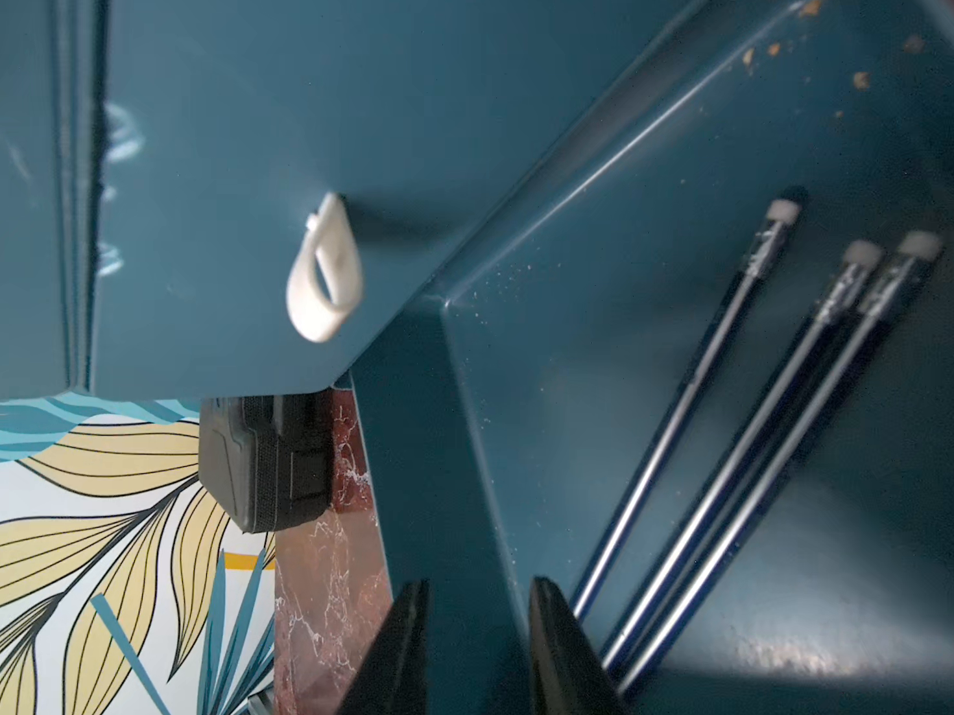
Measured at the fingertips, my distance to the marble at (333, 588) is 30.2 cm.
